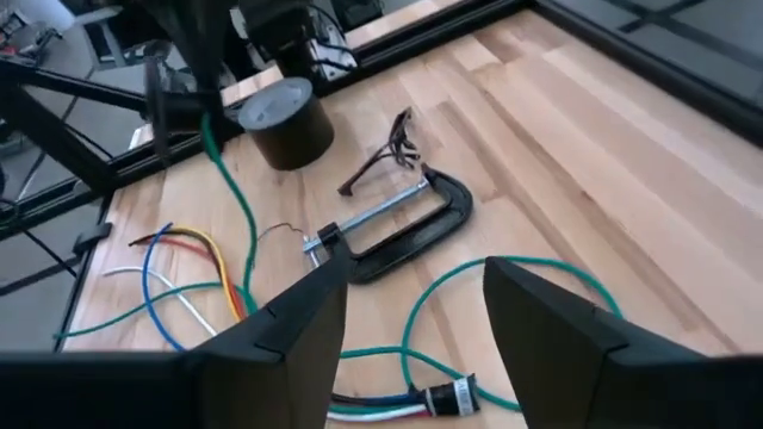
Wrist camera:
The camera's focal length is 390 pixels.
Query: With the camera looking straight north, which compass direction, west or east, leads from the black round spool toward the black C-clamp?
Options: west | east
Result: east
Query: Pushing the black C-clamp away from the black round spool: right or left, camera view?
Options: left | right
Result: right
